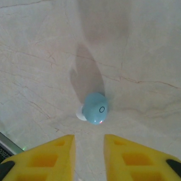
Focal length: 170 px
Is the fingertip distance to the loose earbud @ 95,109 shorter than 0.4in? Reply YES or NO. NO
